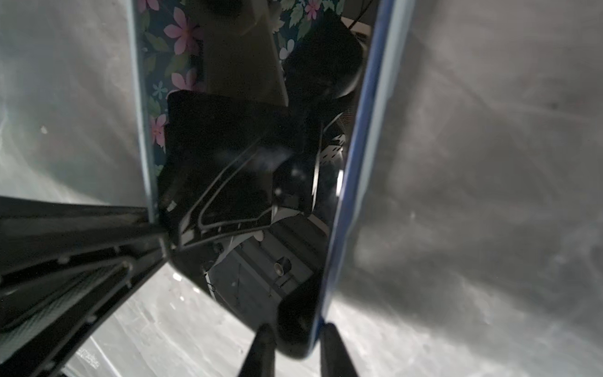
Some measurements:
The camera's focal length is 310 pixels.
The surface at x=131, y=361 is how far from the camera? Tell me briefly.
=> Somewhere near 0.20 m.
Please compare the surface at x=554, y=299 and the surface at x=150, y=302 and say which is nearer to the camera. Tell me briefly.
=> It looks like the surface at x=554, y=299 is nearer.
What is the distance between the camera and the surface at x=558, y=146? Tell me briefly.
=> Somewhere near 0.06 m.
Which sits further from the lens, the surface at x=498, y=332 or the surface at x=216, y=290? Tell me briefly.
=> The surface at x=216, y=290 is further away.
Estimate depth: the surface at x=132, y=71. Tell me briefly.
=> I'd estimate 0.10 m.
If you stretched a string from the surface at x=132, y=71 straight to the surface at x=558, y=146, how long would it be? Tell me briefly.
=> The distance is about 0.12 m.
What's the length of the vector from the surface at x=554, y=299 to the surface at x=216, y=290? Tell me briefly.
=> Straight line: 0.11 m.
